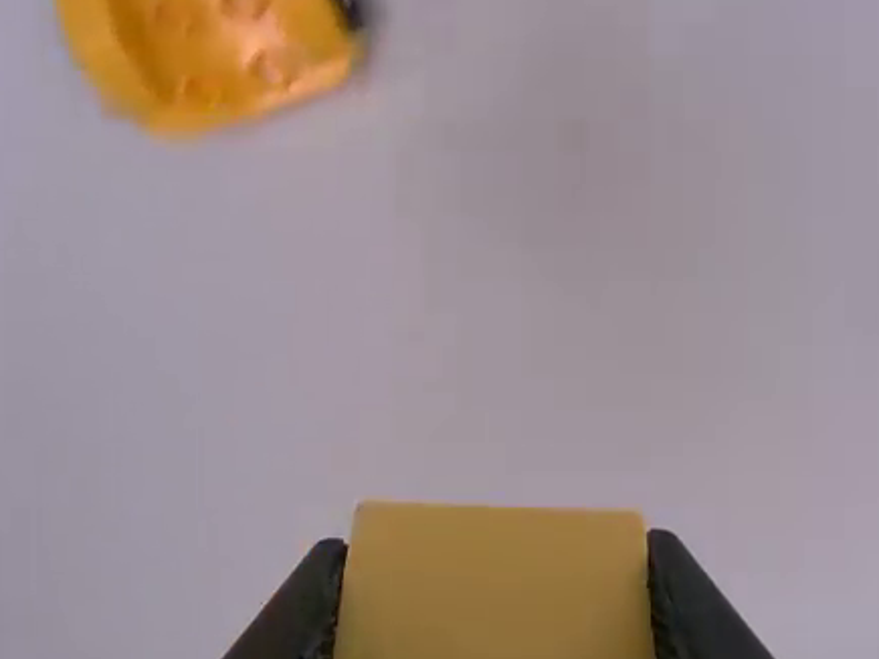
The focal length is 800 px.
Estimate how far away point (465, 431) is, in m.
0.23
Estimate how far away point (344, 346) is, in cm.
21.9
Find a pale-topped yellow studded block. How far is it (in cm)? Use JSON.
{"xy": [496, 643], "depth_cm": 7.7}
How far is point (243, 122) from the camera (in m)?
0.20
